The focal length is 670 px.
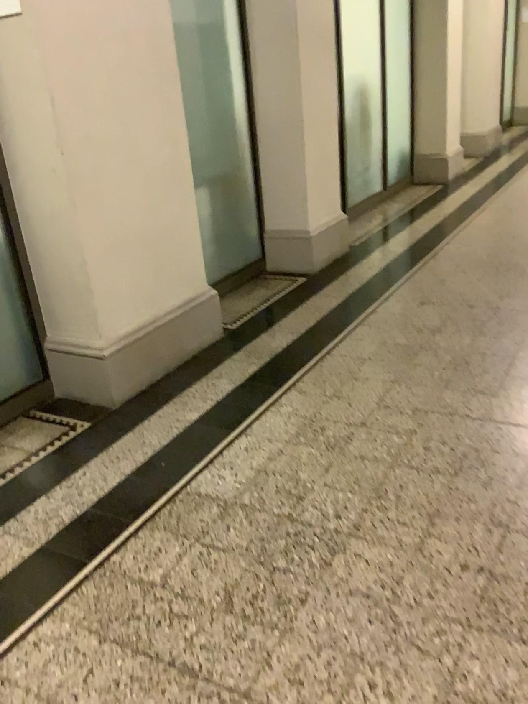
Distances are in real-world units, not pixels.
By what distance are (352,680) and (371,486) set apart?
745mm

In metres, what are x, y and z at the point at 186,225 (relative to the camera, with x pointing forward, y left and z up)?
(3.27, 0.38, 0.62)

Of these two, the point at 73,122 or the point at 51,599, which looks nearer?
the point at 51,599

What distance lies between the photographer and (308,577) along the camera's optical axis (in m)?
1.79

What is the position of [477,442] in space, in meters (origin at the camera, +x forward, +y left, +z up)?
(2.32, -0.74, -0.31)

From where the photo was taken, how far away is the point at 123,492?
222 cm

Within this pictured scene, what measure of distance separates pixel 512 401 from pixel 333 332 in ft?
3.40

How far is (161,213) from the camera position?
10.1 ft

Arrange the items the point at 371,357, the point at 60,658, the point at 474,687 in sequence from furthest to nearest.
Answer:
the point at 371,357 > the point at 60,658 > the point at 474,687

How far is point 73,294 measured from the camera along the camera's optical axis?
9.13ft

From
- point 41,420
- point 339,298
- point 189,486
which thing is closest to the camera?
point 189,486

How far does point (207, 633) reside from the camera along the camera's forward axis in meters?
1.63

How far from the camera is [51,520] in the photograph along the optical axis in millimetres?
2118

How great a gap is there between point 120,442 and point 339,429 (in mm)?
836

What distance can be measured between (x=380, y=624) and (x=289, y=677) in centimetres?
27

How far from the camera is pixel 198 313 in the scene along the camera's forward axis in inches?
133

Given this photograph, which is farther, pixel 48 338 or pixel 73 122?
pixel 48 338

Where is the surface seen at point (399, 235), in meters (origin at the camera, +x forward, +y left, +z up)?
(4.95, -1.00, 0.86)

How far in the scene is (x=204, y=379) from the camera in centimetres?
299

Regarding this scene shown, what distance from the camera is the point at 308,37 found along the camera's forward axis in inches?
165

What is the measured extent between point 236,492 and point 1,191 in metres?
1.65

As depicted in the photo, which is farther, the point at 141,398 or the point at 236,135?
the point at 236,135

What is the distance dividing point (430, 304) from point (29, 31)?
228cm
